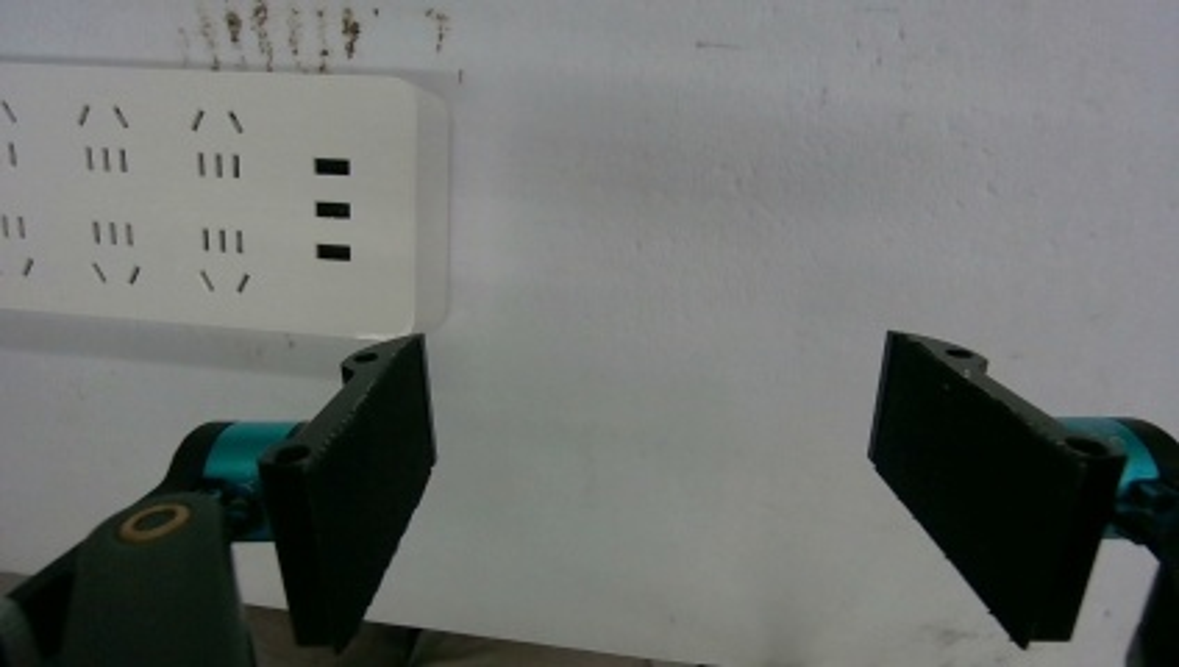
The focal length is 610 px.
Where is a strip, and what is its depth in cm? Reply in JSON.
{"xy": [207, 201], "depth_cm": 20.3}
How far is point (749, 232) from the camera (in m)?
0.21
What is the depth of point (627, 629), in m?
0.24
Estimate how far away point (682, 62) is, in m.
0.20
